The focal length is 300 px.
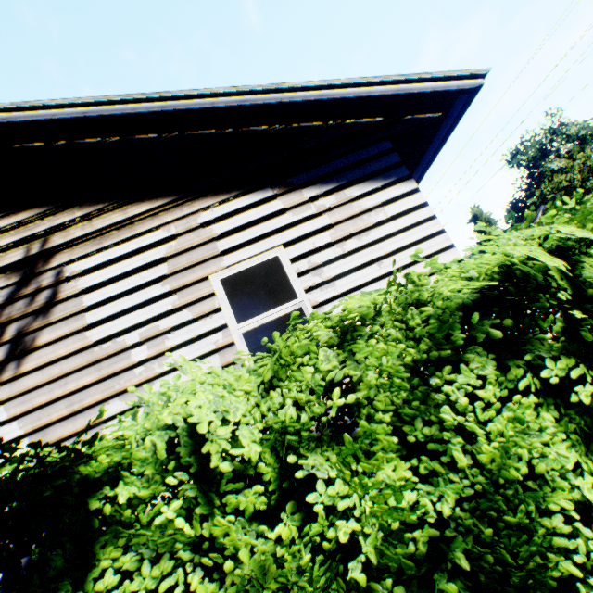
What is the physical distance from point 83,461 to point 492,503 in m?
2.26

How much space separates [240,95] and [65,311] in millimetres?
3572

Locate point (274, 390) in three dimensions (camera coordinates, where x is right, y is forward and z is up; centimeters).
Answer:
(-14, 194, -62)

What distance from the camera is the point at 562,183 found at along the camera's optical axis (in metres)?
56.7

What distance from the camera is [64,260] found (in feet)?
12.8

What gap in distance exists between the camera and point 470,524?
4.89 feet

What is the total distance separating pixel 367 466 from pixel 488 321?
3.72ft

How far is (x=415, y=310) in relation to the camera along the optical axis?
191 centimetres

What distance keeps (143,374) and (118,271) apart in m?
1.40

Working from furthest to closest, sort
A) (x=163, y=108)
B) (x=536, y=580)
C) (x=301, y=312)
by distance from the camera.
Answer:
(x=301, y=312), (x=163, y=108), (x=536, y=580)

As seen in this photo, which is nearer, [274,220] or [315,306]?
[315,306]

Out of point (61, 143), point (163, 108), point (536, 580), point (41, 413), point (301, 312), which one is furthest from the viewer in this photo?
point (301, 312)

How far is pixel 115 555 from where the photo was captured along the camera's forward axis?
1.66 meters

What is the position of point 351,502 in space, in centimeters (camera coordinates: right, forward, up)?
(30, 164, -114)

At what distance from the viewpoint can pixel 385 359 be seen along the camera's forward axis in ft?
6.07

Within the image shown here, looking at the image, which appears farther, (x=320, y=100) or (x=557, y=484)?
(x=320, y=100)

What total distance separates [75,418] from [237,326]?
83.5 inches

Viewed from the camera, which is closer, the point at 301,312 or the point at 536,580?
the point at 536,580

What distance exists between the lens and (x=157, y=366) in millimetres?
3576

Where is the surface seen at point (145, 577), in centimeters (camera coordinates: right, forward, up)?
(-84, 166, -157)

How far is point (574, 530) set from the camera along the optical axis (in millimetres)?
1814

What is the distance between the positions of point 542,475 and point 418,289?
1.20 m

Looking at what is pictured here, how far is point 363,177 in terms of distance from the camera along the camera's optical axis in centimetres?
419
